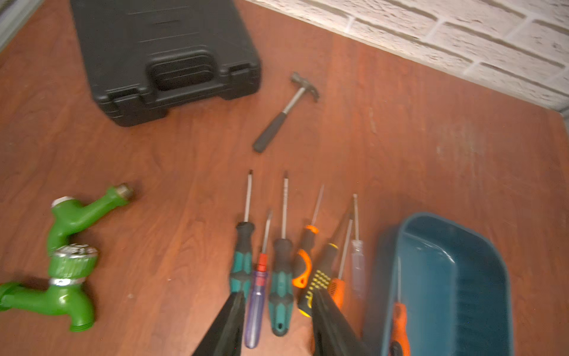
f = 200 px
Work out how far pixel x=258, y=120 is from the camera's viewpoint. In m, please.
0.354 m.
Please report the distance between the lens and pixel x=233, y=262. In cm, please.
28.3 cm.
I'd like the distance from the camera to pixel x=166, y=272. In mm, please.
267 mm.
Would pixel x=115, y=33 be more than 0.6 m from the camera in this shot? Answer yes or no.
No.
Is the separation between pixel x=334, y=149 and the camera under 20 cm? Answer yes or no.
No.
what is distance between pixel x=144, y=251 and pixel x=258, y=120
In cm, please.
25.2 cm.
